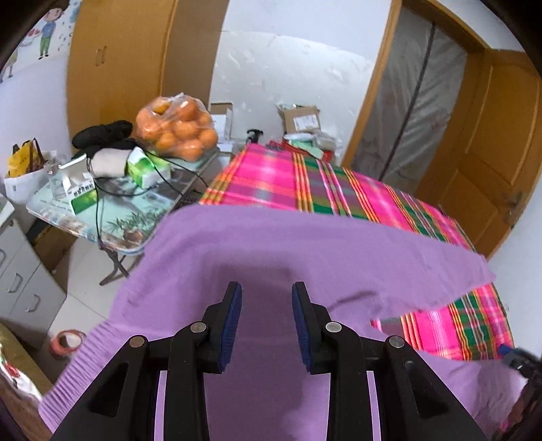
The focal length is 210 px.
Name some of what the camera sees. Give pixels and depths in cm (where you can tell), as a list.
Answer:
- side table (112, 223): 38.1 cm
- door (491, 152)
- wooden wardrobe (129, 60)
- purple sweater (305, 251): 25.2 cm
- tape roll (65, 341)

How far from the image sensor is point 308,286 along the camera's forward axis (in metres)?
0.22

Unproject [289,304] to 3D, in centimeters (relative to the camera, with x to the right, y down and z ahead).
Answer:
(1.9, 6.9, 19.4)

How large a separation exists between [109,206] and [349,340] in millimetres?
573

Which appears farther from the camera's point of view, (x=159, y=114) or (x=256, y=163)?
(x=159, y=114)

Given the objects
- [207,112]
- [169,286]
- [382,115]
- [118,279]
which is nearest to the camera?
[169,286]

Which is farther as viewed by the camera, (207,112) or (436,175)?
(436,175)

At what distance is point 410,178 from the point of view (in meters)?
1.50

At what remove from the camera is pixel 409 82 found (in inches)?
39.07

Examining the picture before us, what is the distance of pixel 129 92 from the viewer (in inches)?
24.43

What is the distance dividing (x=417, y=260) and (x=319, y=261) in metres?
0.20

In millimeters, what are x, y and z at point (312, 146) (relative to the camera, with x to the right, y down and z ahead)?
(226, -463, 1035)

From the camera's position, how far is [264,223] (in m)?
0.27

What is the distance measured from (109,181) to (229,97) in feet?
3.22

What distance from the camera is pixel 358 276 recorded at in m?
0.24

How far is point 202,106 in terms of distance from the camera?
0.60 metres

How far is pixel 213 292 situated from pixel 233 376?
80 millimetres

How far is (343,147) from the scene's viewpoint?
1.22 meters
